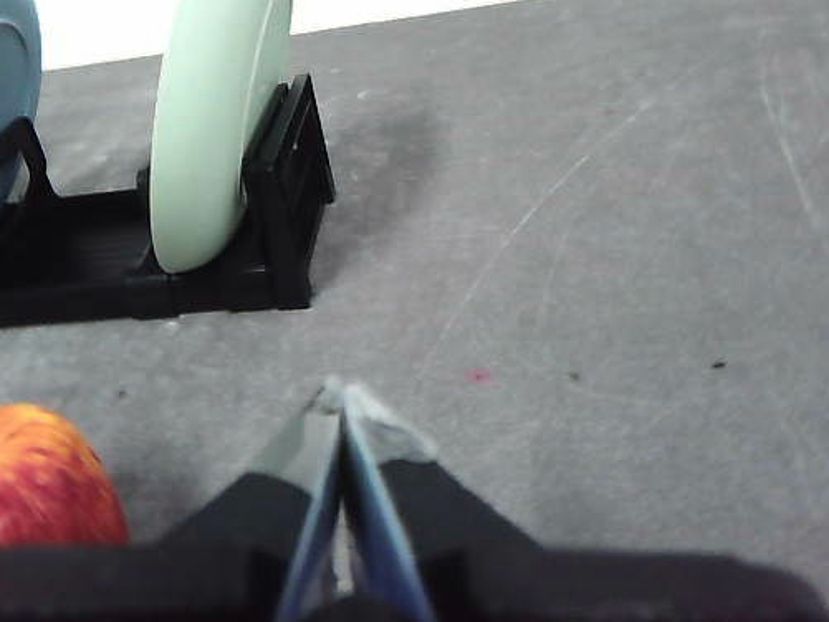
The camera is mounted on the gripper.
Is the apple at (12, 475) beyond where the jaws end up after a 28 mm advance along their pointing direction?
Yes.
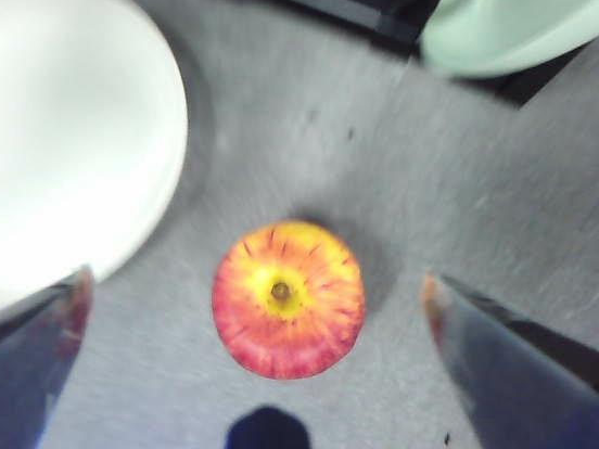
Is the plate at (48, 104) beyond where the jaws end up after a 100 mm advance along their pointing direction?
Yes.
